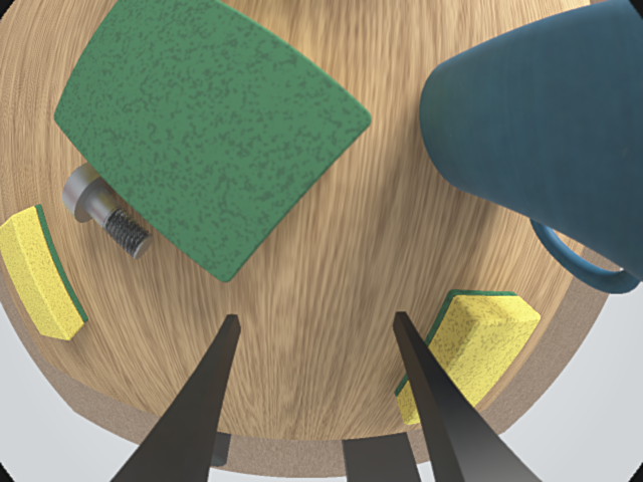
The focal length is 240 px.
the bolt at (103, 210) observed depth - 8.1 centimeters.
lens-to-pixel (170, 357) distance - 14.5 centimeters.
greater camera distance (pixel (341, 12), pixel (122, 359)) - Pixel (122, 359).
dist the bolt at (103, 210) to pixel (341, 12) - 14.4 centimeters.
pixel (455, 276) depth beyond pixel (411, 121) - 3.4 centimeters.
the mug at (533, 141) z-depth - 3.9 centimeters.
